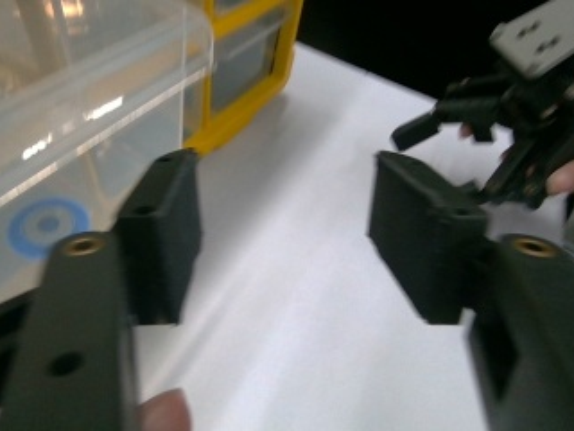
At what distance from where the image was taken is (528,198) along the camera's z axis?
0.27 m

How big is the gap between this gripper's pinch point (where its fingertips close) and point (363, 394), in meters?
0.20

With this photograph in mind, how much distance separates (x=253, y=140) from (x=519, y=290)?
0.34 meters

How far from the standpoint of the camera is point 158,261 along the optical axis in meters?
0.08

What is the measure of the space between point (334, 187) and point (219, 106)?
130 millimetres

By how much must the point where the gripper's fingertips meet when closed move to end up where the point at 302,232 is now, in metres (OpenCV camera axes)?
(0.014, 0.019, 0.219)

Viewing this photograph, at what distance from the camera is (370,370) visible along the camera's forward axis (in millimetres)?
265

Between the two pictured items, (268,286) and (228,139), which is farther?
(228,139)

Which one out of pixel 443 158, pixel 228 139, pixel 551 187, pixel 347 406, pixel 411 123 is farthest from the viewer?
pixel 443 158

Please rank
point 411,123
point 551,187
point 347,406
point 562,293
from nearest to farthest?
point 562,293
point 347,406
point 551,187
point 411,123

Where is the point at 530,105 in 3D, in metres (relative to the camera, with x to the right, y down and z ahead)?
(0.170, -0.078, 0.282)

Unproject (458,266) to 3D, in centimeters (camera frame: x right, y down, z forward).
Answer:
(3.6, 1.1, 8.5)

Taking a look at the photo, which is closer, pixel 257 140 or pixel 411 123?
pixel 411 123

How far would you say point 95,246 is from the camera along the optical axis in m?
0.08

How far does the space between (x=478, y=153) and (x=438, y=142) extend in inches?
1.69

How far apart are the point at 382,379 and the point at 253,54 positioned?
29.8 centimetres

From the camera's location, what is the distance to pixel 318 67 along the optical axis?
0.50m

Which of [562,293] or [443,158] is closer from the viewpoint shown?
[562,293]

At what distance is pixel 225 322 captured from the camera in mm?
266

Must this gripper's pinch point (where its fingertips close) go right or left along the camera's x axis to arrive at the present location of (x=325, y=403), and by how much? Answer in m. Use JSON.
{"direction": "right", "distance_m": 0.026}

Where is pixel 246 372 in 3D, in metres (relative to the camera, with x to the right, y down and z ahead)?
(-0.026, 0.100, 0.247)

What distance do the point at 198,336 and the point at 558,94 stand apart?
0.28 m

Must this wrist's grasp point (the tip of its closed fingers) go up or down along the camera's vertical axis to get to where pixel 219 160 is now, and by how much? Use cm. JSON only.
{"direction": "up", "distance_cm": 4.7}

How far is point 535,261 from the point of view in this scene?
7.3 centimetres

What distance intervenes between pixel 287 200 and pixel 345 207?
52 mm

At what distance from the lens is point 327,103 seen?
451 millimetres

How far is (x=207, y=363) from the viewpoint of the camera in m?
0.25
